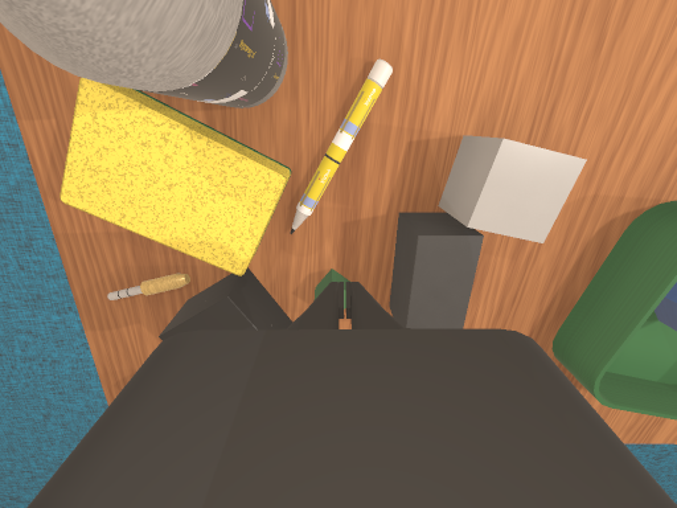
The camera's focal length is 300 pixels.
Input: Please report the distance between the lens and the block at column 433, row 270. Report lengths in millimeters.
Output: ~184 millimeters
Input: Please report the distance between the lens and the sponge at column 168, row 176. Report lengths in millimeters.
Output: ~170 millimeters
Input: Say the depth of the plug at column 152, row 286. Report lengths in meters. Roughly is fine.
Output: ~0.23 meters
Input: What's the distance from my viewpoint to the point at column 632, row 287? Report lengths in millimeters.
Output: ~220 millimeters
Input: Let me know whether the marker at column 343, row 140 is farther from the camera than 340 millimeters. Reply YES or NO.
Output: NO
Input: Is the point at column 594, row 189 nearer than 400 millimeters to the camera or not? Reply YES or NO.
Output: YES
